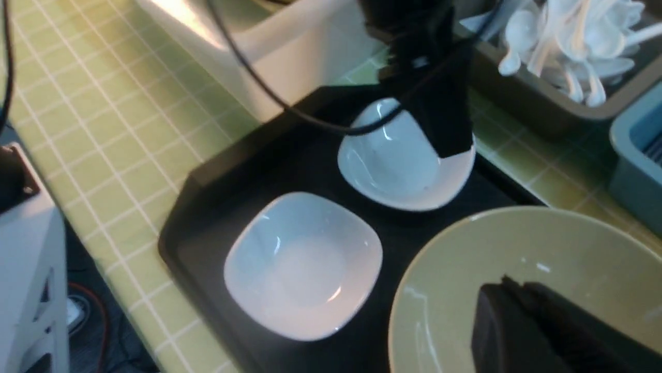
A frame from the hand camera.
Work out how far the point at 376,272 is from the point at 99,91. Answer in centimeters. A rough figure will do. roughly 37 cm
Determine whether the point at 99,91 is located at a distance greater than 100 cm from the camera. no
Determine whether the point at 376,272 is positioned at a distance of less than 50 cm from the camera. yes
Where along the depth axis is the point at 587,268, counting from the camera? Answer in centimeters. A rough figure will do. roughly 37 cm
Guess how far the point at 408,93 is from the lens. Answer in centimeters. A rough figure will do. roughly 28 cm
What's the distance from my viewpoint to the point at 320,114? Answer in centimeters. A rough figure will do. roughly 48 cm
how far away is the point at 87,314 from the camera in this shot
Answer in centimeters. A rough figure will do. roughly 105 cm
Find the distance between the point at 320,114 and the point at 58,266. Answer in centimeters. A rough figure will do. roughly 32 cm
